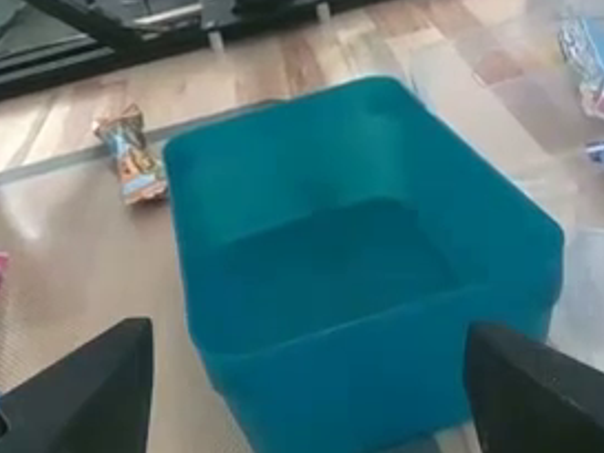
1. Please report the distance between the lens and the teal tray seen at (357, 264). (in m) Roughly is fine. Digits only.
0.36
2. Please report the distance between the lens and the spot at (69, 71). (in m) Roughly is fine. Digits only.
0.71
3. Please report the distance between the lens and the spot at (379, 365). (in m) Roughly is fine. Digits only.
0.23
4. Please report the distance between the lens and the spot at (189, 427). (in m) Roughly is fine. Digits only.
0.29
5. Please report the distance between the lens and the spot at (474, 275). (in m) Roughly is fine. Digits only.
0.32
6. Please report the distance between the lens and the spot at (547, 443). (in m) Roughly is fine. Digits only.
0.09
